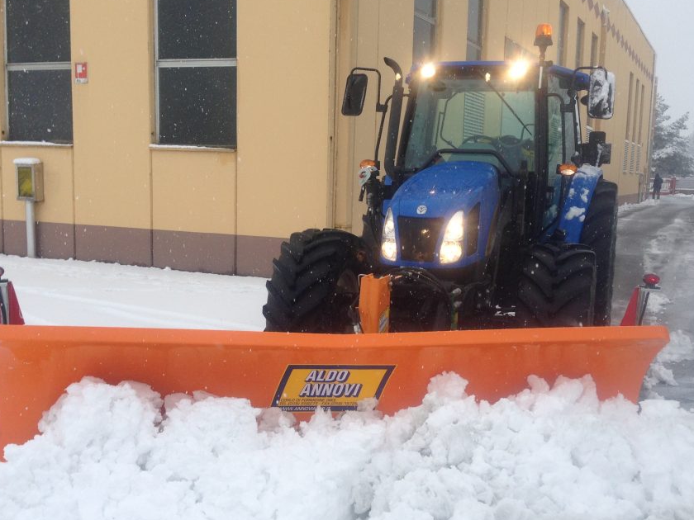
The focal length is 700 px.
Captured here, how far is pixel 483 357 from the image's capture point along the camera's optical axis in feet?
9.82

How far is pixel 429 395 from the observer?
2.96m

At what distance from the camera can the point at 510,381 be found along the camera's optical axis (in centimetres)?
304

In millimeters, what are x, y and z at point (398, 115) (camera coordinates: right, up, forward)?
(377, 1055, 5126)

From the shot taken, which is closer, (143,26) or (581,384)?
(581,384)

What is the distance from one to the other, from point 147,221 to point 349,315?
19.5 ft

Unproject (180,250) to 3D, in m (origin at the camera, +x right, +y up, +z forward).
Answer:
(-2.13, 0.12, 9.17)

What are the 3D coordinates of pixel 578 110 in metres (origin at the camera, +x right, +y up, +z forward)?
(1.81, 1.17, 5.43)

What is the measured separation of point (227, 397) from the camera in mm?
2975

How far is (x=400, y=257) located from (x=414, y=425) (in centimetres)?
129

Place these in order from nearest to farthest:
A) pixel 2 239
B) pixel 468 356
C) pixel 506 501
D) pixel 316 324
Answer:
pixel 506 501
pixel 468 356
pixel 316 324
pixel 2 239

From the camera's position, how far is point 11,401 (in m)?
2.97

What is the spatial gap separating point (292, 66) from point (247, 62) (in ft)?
2.04

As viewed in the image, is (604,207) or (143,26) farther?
(143,26)

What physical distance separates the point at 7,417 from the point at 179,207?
6306 millimetres

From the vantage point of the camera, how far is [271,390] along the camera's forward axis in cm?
301

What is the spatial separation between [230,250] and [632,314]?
5827 mm

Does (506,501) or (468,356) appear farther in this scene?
(468,356)

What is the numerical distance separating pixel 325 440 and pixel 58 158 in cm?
838

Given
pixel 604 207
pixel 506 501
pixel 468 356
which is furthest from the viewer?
pixel 604 207

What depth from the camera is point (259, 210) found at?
8.69 m

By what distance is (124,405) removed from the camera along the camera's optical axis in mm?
2799

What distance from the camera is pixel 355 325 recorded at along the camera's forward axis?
3.71 m
